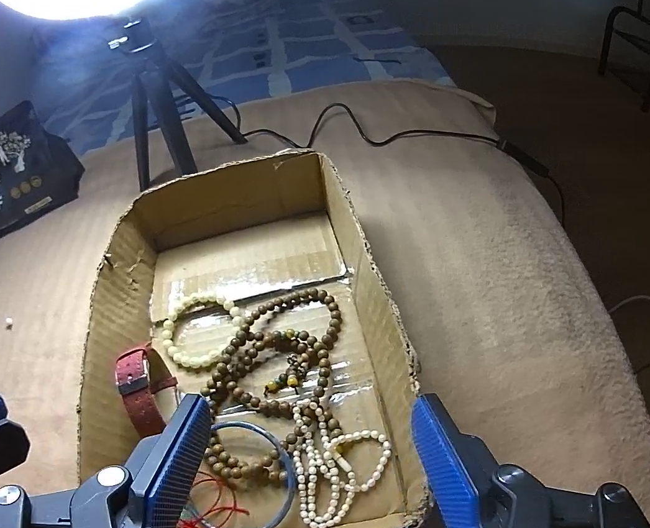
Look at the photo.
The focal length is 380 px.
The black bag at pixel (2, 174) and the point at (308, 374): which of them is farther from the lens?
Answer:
the black bag at pixel (2, 174)
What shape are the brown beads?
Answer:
Round, like small balls
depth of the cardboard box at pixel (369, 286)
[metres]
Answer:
approx. 0.218 m
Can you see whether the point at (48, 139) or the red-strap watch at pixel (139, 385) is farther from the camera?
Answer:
the point at (48, 139)
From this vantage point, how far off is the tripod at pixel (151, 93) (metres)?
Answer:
approx. 0.294 m
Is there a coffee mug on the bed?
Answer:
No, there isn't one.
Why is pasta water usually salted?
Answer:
To season the pasta as it cooks
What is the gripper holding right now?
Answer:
The gripper doesn't appear to be holding anything.
